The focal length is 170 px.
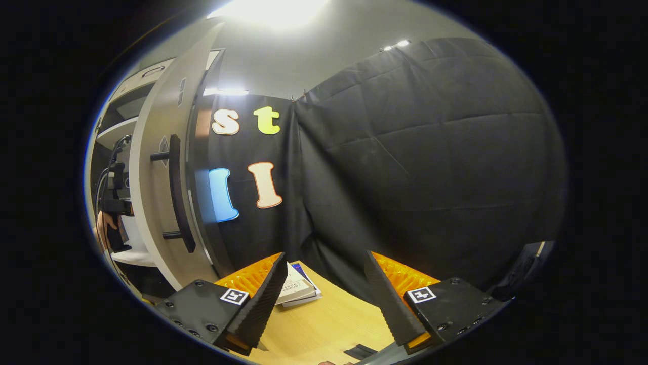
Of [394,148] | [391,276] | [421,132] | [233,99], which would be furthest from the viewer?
[233,99]

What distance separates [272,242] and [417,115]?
42.57 inches

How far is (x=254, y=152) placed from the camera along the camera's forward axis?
3.088 ft

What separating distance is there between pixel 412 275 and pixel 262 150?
1.064 metres

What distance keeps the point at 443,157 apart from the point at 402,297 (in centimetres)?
58.1

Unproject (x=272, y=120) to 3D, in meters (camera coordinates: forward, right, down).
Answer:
(1.052, -0.384, -0.548)

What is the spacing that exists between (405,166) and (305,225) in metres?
0.755

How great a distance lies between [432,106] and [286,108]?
1075 mm

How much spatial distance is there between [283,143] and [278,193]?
0.414m

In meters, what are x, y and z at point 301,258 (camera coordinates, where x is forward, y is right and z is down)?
(1.027, -0.157, 0.572)

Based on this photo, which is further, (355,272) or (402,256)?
(355,272)

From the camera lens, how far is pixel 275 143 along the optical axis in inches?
41.34

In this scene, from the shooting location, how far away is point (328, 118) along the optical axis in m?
0.893

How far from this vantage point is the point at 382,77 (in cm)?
56.6

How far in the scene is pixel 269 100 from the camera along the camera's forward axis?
1.053 m

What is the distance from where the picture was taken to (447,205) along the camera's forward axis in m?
0.472

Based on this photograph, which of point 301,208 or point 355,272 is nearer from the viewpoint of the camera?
point 355,272

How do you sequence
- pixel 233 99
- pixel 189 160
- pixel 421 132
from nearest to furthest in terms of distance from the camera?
pixel 189 160 < pixel 421 132 < pixel 233 99

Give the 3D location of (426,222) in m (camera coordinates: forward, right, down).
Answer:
(0.544, 0.414, 0.166)

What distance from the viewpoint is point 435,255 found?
1.681 feet

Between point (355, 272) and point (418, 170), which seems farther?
point (355, 272)

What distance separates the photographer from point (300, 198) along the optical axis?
3.553 ft

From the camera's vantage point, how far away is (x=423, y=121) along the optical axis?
1.590ft
